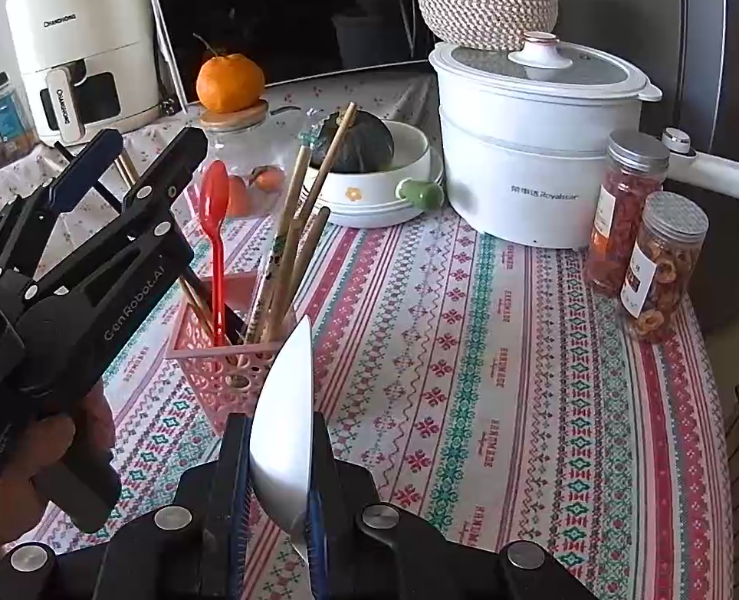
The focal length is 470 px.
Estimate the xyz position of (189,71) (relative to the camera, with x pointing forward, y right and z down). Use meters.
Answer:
(0.559, -0.233, -0.317)

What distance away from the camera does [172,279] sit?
0.164 metres

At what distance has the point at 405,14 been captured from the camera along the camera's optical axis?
0.597m

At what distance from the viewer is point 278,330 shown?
0.284m

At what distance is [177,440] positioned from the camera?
330 mm

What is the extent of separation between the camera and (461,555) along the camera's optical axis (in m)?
0.076

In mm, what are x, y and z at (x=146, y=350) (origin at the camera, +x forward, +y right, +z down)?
(400, -204, 47)

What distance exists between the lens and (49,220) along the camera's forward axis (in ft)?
0.657

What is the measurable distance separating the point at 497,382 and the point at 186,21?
1.855 ft

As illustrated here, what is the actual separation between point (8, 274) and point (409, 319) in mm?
320

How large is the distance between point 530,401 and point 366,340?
14.7 centimetres

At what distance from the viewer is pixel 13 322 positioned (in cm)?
14.5

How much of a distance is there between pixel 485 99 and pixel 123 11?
54.5 centimetres

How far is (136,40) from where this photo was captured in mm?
579

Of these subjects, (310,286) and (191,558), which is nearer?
(191,558)

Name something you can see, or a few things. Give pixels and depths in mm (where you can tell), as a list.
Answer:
- red spoon (213, 217)
- white spoon (286, 420): 101 mm
- pink basket (233, 369): 281 mm

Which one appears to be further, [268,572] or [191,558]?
[268,572]
